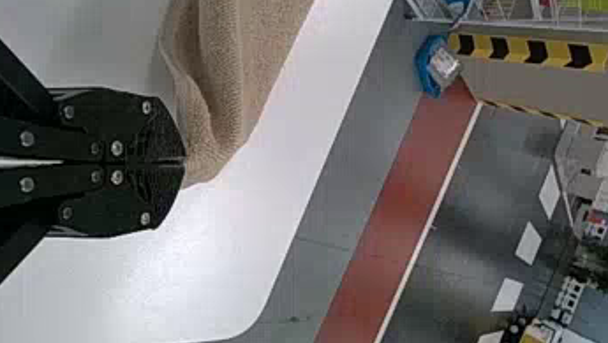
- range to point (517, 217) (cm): 499
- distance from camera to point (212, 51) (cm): 25
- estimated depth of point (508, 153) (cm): 387
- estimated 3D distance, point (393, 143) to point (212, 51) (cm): 197
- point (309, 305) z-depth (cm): 202
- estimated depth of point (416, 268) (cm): 298
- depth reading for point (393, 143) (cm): 214
